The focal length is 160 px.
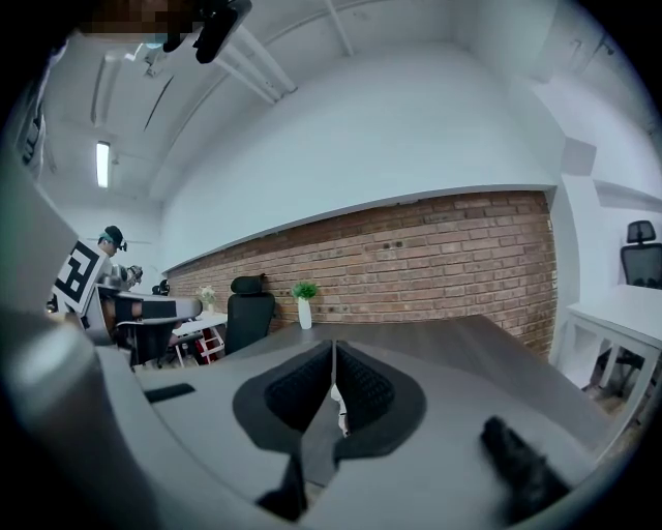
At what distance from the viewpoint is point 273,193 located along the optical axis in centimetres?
102.2

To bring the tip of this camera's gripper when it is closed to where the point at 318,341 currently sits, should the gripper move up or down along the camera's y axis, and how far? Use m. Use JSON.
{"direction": "down", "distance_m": 0.330}

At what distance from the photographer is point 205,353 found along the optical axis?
0.997m

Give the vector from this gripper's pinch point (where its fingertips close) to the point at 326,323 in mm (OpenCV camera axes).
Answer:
(-43, 332, 884)

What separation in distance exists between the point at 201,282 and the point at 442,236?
8.517 ft

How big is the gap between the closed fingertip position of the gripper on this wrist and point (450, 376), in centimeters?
49.1

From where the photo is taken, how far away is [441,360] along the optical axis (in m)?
0.417

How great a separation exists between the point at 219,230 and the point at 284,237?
29.67 inches

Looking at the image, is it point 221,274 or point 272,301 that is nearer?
point 272,301

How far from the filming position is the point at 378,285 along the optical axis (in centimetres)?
88.9

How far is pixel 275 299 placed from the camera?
46.62 inches

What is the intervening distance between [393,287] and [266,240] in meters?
1.021

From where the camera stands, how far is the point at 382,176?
741 mm

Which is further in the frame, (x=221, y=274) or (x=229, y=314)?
(x=221, y=274)

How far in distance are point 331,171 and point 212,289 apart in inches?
68.11

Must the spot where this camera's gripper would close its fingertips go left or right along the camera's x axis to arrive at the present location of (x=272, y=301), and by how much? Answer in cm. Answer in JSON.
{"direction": "left", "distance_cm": 42.8}

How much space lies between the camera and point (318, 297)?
3.408ft

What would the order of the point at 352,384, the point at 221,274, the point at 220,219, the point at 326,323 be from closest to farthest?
the point at 352,384
the point at 326,323
the point at 220,219
the point at 221,274

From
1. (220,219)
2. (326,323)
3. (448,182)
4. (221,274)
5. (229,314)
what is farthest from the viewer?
(221,274)

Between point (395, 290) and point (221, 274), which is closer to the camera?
point (395, 290)

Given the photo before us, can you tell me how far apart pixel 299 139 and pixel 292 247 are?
0.813 meters

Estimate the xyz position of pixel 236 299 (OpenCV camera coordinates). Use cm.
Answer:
(-82.7, 29.4, 118.5)

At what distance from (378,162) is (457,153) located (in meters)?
0.436

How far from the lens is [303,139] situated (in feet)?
3.065

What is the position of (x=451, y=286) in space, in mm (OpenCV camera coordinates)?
(641, 116, 733)

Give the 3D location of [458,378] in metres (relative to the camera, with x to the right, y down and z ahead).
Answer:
(0.350, 0.319, 0.311)

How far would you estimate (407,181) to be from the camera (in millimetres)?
694
